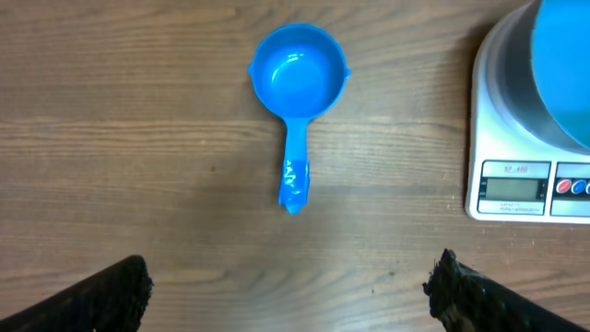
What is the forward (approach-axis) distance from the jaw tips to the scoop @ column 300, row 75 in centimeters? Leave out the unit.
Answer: 25.4
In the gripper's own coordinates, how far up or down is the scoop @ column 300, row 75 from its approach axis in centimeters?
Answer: 2.0 up
